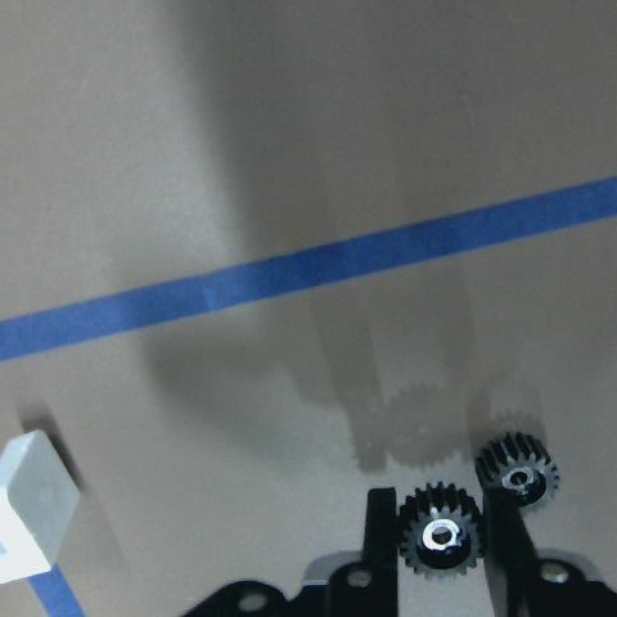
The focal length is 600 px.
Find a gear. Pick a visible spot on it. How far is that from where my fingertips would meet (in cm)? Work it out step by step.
Where the fingertips would meet: at (439, 524), depth ≈ 16.0 cm
Gear: at (438, 519), depth ≈ 15.0 cm
Forward = object depth − fingertip depth = 15.0 − 16.0 = -1.0 cm
Right of the fingertips ≈ -0.1 cm
Down from the fingertips ≈ -0.5 cm
Straight-line distance = √(forward² + right² + down²) = √((-1.0)² + (-0.1)² + (-0.5)²) = 1.1 cm
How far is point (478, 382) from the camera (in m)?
0.163
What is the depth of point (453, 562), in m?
0.152
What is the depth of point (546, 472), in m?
0.163
